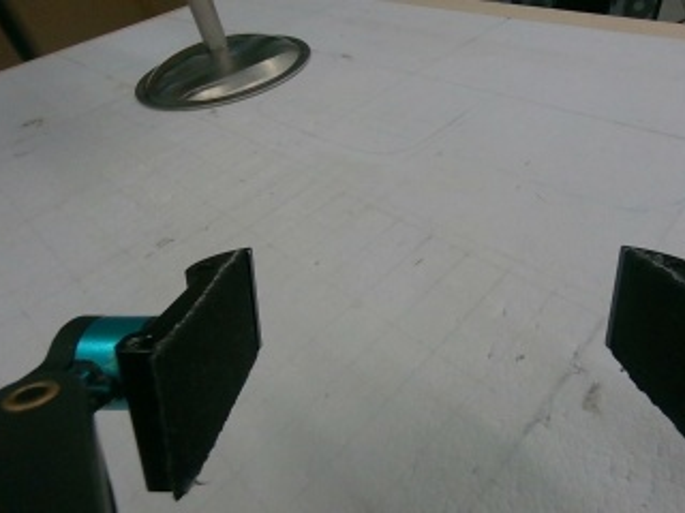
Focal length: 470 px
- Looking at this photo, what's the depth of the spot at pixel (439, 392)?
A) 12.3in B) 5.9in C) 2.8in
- B
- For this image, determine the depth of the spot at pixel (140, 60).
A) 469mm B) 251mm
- A
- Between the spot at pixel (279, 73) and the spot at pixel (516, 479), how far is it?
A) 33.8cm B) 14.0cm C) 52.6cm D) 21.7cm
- A
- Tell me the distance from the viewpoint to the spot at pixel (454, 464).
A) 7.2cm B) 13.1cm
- B
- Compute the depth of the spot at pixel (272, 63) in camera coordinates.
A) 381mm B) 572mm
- A
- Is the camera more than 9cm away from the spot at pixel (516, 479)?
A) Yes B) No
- A
